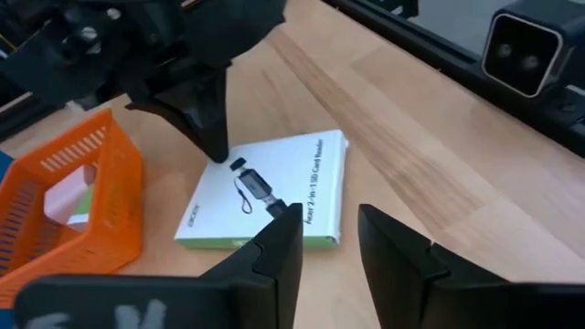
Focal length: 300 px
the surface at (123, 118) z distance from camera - 39 cm.
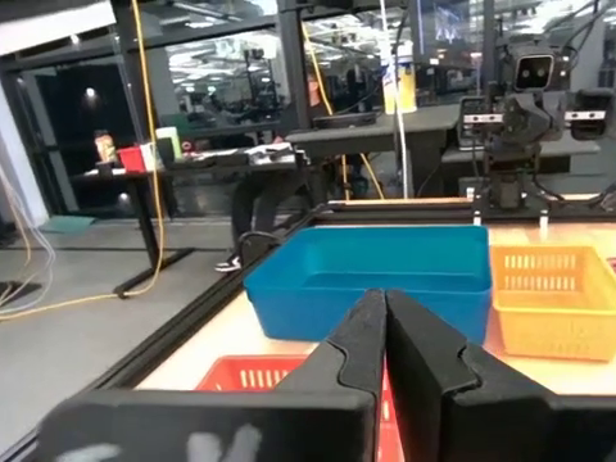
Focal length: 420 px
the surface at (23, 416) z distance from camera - 163 cm.
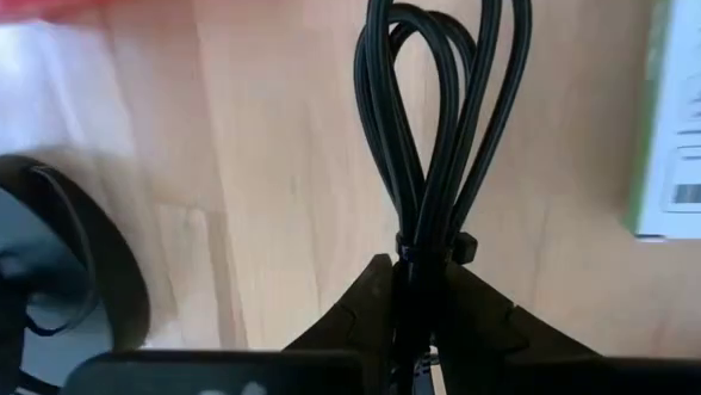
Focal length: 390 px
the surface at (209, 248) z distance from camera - 19 cm.
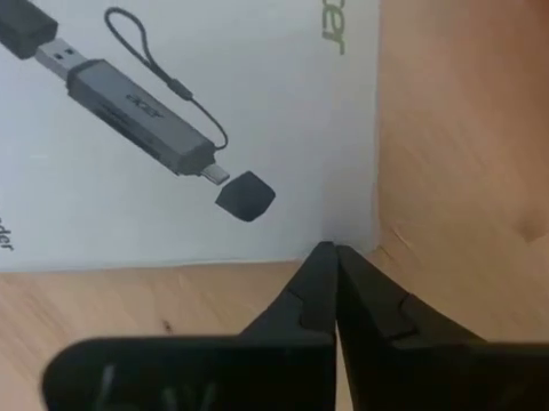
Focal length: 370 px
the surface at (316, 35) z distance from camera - 9 cm.
